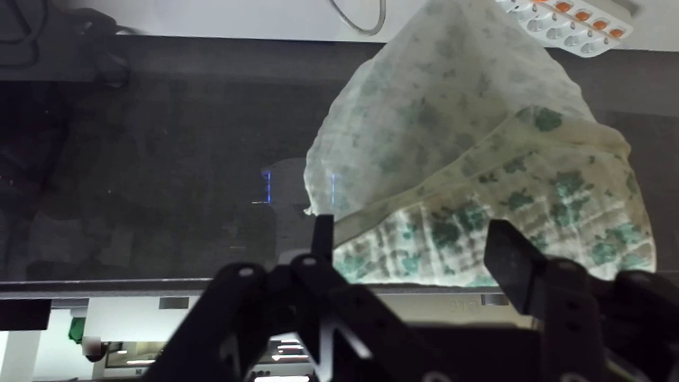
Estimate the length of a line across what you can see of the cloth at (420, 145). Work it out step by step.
Real size ≈ 17.6 cm
Edge pixels: (308, 152), (619, 133)
Size in the image = √((619 − 308)² + (152 − 133)²) = 312 px
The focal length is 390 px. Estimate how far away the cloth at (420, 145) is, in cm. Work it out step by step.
Distance from the camera = focal length × real size / size in the image = 390 × 17.6 / 312 = 22.0 cm
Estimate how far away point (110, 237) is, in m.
0.56
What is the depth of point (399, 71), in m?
0.24
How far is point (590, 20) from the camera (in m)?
0.56
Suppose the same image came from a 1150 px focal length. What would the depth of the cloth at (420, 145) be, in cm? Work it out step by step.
Distance from the camera = focal length × real size / size in the image = 1150 × 17.6 / 312 = 64.9 cm
